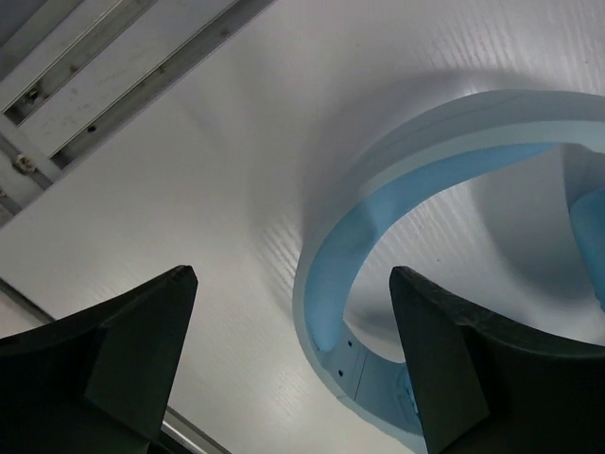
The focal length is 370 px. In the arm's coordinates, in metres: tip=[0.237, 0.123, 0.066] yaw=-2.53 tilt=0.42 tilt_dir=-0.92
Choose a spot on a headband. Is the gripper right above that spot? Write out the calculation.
Headband: at (454, 142)
Where the gripper would land: (296, 212)
Gap right in the image ≈ 0.056 m
Gap up in the image ≈ 0.052 m
Image right, in the arm's axes = (cos(yaw), sin(yaw)) = (cos(-2.53), sin(-2.53)) = (-0.819, -0.574)
Image up, in the arm's axes = (-sin(yaw), cos(yaw)) = (0.574, -0.819)
Move = gap right × image right + gap up × image up = 0.056 × (-0.819, -0.574) + 0.052 × (0.574, -0.819) = (-0.016, -0.075) m
Goal = tip + move = (0.237, 0.123) + (-0.016, -0.075) = (0.221, 0.048) m
Length of the move = √((-0.016)² + (-0.075)²) = 0.077 m
Lined up (within 0.02 m)? 0.077 ≥ 0.02, so no
